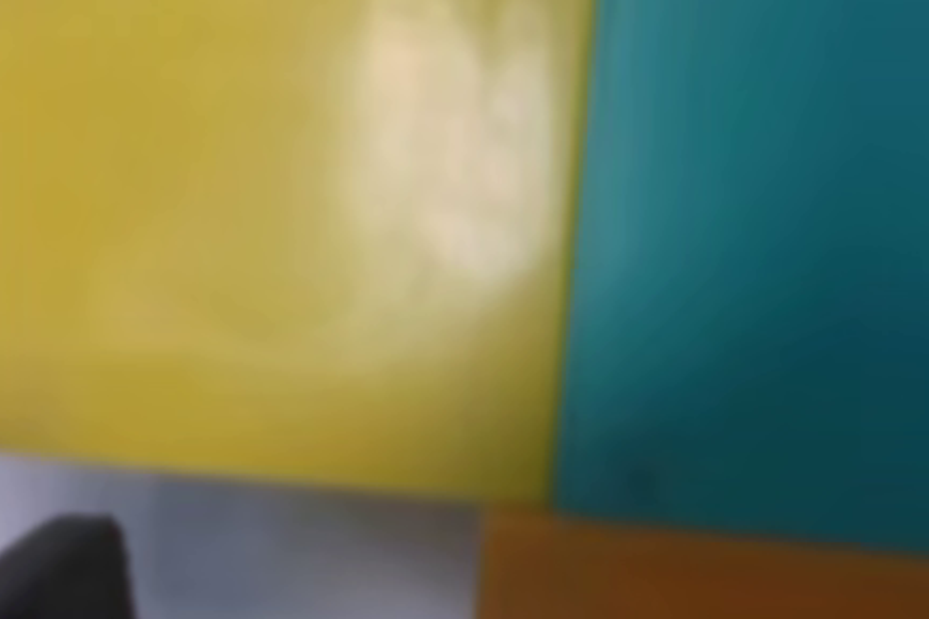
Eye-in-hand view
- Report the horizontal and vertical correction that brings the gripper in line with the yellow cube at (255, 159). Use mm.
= left: 27, then up: 43
